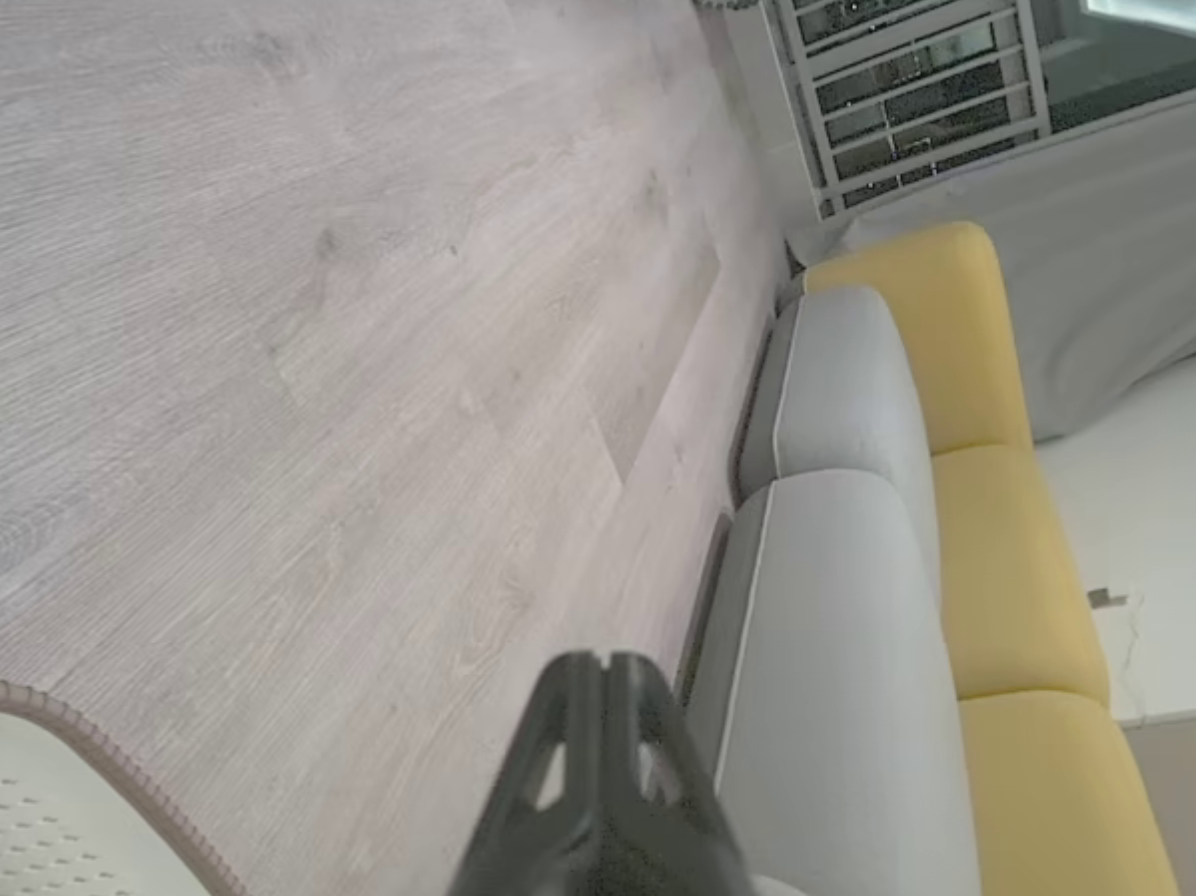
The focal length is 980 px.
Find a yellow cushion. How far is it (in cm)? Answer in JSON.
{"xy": [939, 278], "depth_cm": 291.2}
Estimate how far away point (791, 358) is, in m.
2.48
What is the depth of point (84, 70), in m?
0.67
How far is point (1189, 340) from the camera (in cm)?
357.0
